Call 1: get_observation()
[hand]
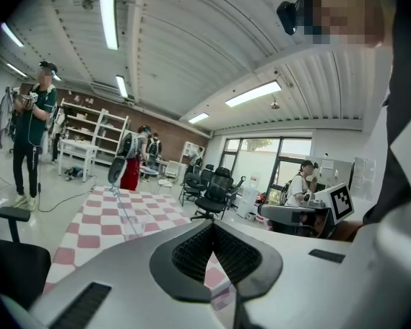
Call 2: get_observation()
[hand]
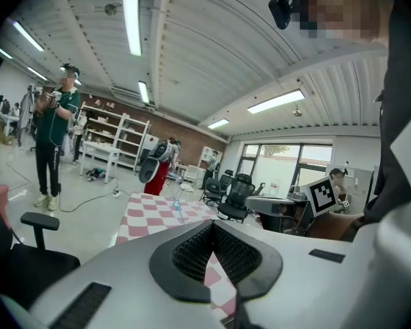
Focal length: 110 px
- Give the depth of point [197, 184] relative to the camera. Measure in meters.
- 4.57 meters
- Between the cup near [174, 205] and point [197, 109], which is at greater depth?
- point [197, 109]
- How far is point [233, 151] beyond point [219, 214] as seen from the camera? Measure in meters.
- 2.40 meters
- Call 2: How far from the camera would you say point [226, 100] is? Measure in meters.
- 2.69 meters
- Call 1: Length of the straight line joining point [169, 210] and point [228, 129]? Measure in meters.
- 4.30 meters
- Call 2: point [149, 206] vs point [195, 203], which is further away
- point [195, 203]
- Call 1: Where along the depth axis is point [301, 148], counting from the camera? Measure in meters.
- 2.36 meters
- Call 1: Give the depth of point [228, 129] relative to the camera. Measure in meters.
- 4.41 meters
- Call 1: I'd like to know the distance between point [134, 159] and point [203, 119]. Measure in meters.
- 3.43 meters
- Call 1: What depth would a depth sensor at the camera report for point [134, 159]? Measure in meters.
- 1.62 meters
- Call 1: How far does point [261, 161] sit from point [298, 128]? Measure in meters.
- 1.51 meters
